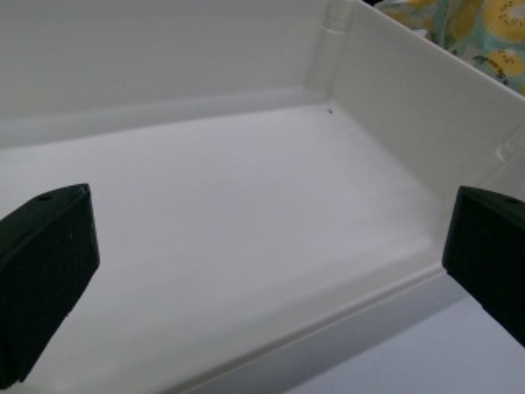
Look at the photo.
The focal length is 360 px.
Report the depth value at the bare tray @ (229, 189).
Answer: 22.3cm
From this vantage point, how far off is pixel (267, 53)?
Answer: 28.5cm
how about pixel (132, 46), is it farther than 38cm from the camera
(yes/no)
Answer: No
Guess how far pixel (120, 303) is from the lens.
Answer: 16.0cm
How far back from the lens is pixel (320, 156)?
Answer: 26.3cm
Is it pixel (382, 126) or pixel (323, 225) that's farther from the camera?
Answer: Pixel (382, 126)
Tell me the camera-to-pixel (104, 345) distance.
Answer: 14.6cm
